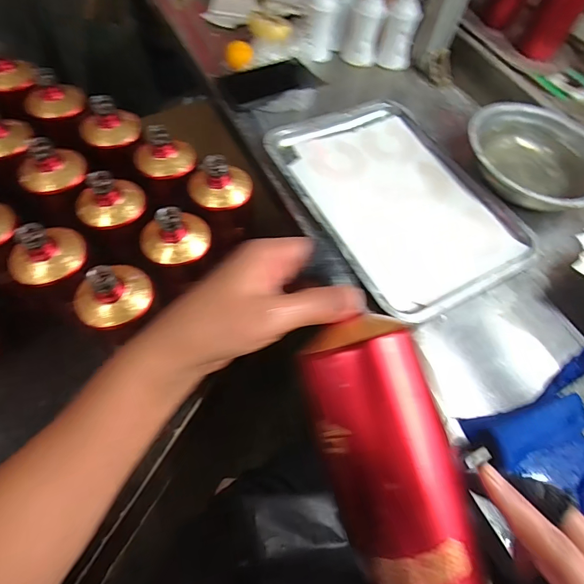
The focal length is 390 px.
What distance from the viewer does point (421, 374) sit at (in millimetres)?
241

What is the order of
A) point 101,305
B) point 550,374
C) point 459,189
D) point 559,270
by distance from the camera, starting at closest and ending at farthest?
point 101,305
point 550,374
point 559,270
point 459,189

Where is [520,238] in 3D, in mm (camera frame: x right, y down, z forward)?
(306, -72, 526)

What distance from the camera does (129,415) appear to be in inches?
8.80

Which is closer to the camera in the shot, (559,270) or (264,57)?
(559,270)

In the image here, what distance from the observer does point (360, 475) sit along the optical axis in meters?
0.225

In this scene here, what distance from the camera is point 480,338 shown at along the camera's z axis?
0.461 meters

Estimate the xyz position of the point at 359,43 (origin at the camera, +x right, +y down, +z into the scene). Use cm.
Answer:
(12.4, -45.5, 71.5)

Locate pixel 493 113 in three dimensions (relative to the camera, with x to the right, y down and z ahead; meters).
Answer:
(0.310, -0.274, 0.604)

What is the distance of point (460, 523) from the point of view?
0.227 metres

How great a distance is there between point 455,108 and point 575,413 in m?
0.542

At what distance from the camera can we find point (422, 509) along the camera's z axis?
224mm

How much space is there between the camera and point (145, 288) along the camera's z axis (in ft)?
1.362

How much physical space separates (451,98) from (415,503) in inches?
27.96

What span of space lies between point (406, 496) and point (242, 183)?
395 millimetres

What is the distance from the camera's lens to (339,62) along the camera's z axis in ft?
2.449

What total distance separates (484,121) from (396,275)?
12.23 inches

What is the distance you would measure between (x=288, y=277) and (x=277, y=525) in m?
0.228

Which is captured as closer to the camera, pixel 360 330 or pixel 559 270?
pixel 360 330

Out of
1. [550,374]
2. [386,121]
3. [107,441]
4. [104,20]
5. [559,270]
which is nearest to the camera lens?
[107,441]

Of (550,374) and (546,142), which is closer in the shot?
(550,374)

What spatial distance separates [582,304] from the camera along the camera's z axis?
1.551 feet

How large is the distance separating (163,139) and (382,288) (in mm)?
338
